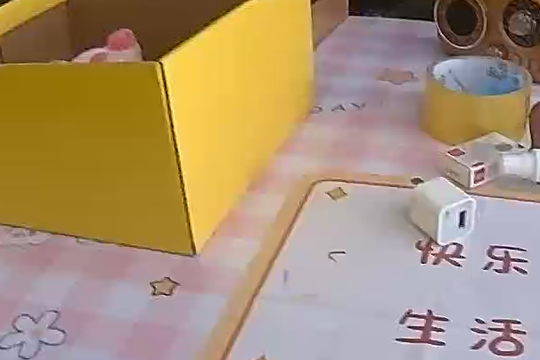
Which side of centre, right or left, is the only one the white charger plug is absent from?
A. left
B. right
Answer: A
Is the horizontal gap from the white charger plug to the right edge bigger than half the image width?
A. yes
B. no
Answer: B
